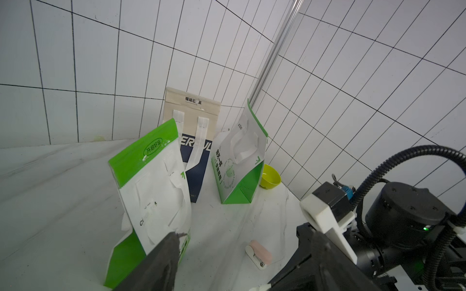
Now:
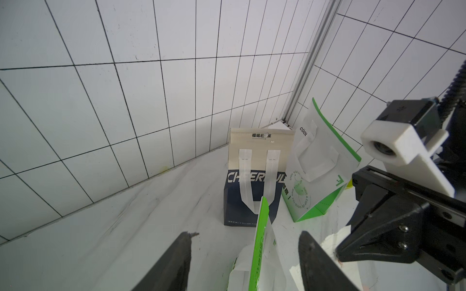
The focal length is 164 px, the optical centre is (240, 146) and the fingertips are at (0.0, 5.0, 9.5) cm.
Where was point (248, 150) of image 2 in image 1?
[181, 113]
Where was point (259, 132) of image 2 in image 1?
[192, 96]
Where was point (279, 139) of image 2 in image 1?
[208, 108]
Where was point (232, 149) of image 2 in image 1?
[167, 108]
